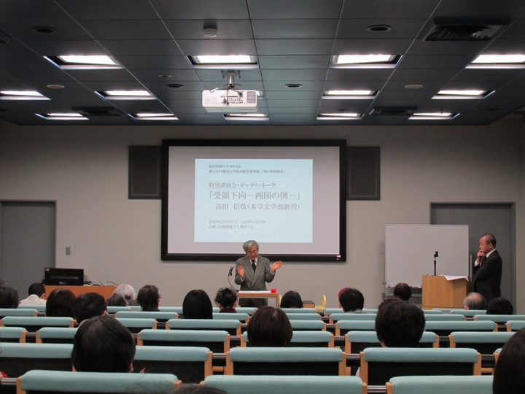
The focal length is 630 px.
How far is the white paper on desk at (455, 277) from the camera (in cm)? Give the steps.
Opposite edges: (444, 278), (468, 278)
Real span ~ 37.5 cm
Span in the image = 468 - 444 = 24 px
Distance = focal length * real span / span in the image = 630 * 37.5 / 24 = 984.4 cm
